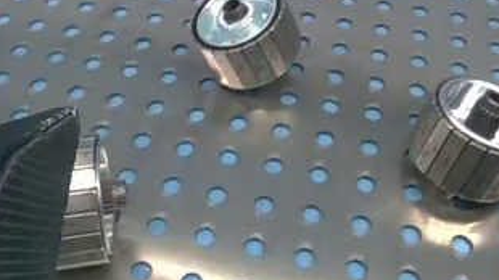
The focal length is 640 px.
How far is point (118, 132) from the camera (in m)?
0.227
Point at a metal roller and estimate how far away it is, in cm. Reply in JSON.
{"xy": [245, 26], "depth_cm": 22.6}
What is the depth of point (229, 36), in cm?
22.7
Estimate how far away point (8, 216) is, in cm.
7.3
